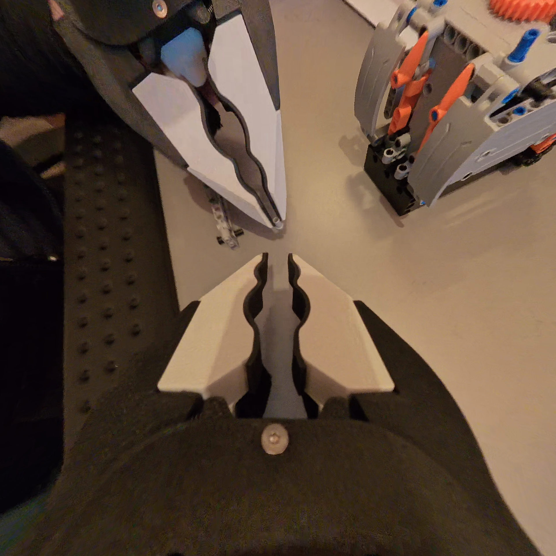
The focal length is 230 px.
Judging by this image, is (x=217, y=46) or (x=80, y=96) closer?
(x=217, y=46)

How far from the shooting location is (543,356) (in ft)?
0.47

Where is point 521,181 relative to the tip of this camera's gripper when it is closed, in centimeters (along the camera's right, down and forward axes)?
(18.0, -5.7, 2.1)

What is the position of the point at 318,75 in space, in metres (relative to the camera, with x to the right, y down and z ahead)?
(0.042, -0.211, 0.243)

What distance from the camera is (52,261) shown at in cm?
23.0

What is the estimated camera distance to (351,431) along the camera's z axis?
0.05 meters

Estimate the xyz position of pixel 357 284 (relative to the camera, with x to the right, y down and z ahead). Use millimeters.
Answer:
(60, 5, 177)

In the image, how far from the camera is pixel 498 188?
176mm

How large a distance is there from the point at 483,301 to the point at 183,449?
0.633 ft

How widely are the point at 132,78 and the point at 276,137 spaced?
0.07 meters

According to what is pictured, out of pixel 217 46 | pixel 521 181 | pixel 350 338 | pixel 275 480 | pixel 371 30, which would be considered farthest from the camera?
pixel 371 30

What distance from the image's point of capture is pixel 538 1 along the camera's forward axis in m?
0.09

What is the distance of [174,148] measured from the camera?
130mm

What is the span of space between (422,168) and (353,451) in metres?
0.15

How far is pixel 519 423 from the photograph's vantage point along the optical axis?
0.14 metres

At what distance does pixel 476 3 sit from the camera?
10.5cm

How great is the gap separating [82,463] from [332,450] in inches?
2.04

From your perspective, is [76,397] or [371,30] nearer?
[76,397]

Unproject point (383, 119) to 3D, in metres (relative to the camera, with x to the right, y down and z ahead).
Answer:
(0.098, -0.146, 0.215)

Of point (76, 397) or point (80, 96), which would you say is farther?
point (80, 96)

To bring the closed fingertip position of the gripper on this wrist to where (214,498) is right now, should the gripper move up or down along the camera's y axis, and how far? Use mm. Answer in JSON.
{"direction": "down", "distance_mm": 54}

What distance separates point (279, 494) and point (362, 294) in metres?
0.15

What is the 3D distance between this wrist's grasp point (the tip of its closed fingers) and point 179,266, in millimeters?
109

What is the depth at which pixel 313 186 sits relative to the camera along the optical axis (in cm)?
20.9

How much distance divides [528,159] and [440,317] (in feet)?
0.42

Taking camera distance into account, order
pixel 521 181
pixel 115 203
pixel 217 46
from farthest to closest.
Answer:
pixel 115 203 → pixel 521 181 → pixel 217 46

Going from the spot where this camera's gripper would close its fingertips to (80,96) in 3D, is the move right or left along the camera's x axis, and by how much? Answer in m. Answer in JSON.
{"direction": "left", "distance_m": 0.206}
